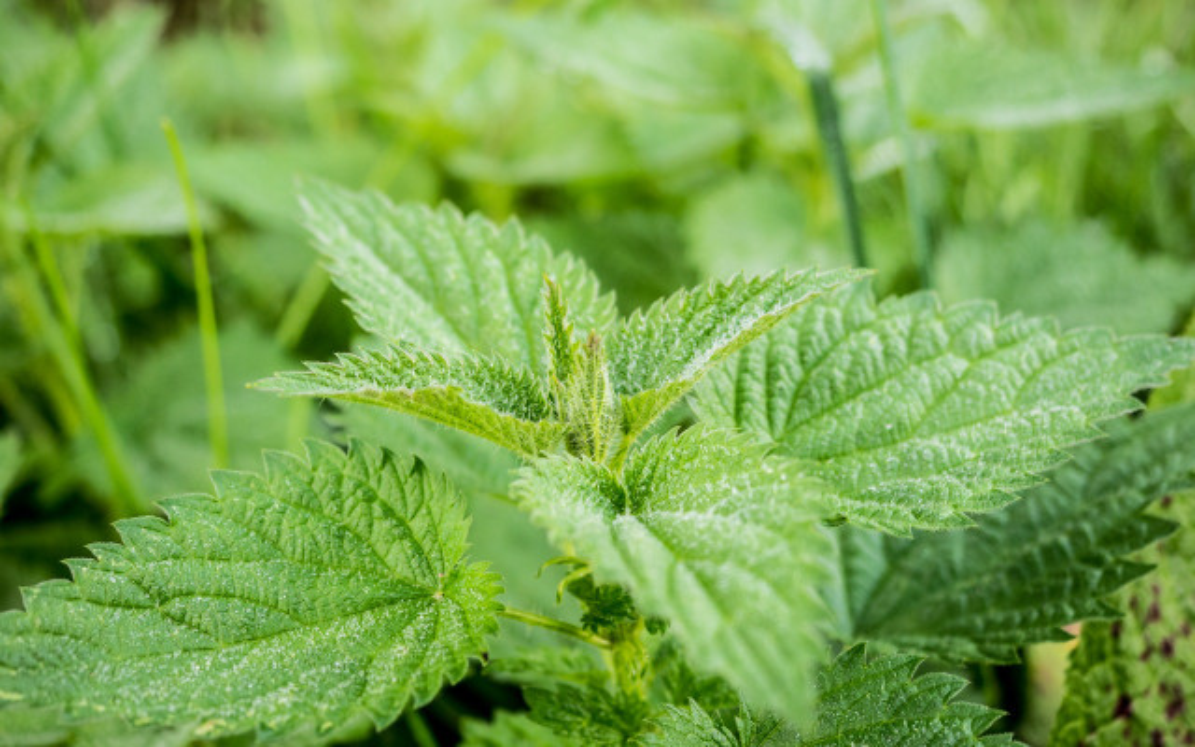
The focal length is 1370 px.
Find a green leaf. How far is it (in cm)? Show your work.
Pixel: (704, 551)
Edge pixels: (555, 458), (820, 645)
Span in pixels = sqrt((820 - 555)**2 + (645 - 458)**2) = 324 px
Real span ~ 4.2 cm
Distance from the camera = focal length * real span / span in pixels = 1370 * 4.2 / 324 = 17.8 cm
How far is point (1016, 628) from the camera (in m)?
0.224
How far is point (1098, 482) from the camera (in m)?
0.240
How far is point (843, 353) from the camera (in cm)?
22.0
